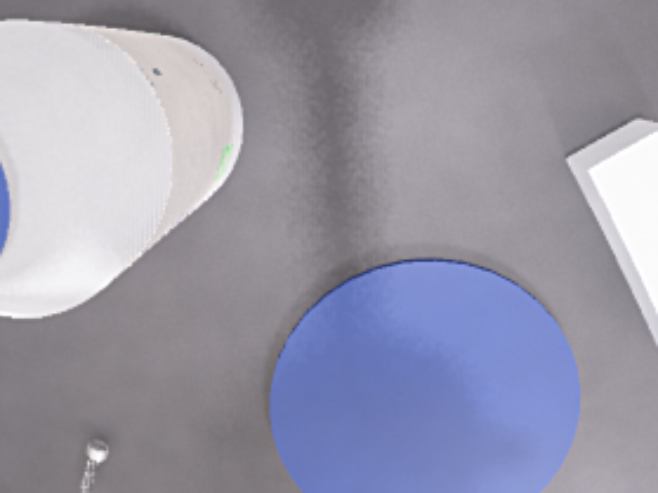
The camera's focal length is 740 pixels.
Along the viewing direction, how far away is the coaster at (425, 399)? Measured from the camera, the coaster at (425, 399) is 9.2 inches away.
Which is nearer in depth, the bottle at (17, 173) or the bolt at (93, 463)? In the comparison between the bottle at (17, 173) and the bolt at (93, 463), the closer to the camera is the bottle.
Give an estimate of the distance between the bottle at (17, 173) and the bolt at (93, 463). Measured point to point, the bottle at (17, 173) and the bolt at (93, 463) are 6.7 inches apart.
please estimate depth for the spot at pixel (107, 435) The estimated depth of the spot at pixel (107, 435) from the camera is 9.8 inches.
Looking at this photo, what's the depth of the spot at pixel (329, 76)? The depth of the spot at pixel (329, 76) is 8.5 inches.
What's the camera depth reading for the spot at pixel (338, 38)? Relative to the camera, the spot at pixel (338, 38) sits at a depth of 8.4 inches.
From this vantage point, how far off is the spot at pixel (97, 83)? The spot at pixel (97, 83) has a depth from the camera of 4.7 inches.
